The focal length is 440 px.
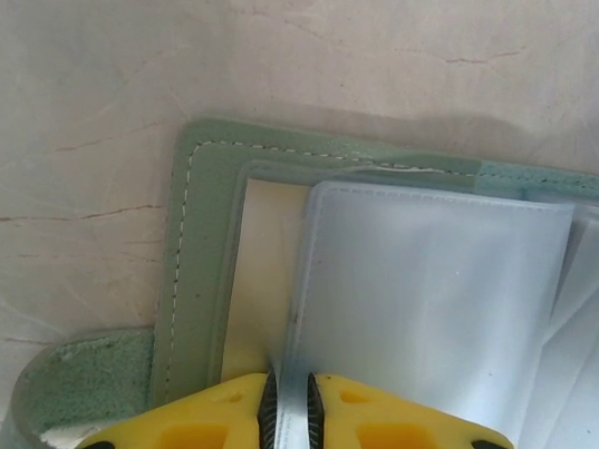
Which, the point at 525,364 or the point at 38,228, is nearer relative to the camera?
the point at 38,228

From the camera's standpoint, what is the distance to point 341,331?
0.090 meters

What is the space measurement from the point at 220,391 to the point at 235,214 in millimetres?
32

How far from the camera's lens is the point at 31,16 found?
0.061 meters

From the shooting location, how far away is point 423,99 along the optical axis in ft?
0.281

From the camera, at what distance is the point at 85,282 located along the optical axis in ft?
0.250

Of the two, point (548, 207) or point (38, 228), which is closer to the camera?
point (38, 228)

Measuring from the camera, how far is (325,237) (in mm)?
84

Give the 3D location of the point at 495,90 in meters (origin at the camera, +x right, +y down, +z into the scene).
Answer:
(0.040, -0.027, 0.090)

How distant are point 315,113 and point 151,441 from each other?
0.060m

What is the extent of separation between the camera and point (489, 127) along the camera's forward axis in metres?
0.093

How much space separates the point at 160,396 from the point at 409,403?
48mm

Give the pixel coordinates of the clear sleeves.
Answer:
(428, 285)

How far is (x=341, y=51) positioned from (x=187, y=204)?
1.50 inches

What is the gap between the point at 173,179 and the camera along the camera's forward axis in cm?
7.5

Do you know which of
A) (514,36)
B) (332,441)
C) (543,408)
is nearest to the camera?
(332,441)

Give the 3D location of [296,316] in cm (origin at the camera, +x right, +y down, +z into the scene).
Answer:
(-0.1, 1.8, 8.7)

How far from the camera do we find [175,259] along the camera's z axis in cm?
8.0
